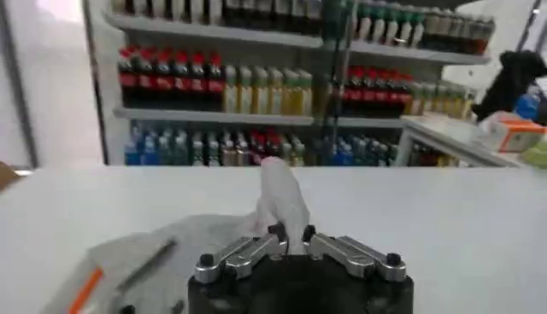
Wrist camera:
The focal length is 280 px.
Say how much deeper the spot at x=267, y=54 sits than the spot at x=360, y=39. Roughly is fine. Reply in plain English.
I'd say 0.2 m.
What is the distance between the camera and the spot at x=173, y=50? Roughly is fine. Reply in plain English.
Somewhere near 1.3 m.
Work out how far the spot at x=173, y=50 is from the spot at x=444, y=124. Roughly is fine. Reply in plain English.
Around 1.3 m, point to point.
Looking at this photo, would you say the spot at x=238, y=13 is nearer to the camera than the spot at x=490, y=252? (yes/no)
No.
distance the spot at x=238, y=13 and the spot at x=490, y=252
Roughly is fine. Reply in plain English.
1.2 m or so.
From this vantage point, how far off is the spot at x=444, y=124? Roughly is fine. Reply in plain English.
Roughly 1.2 m.
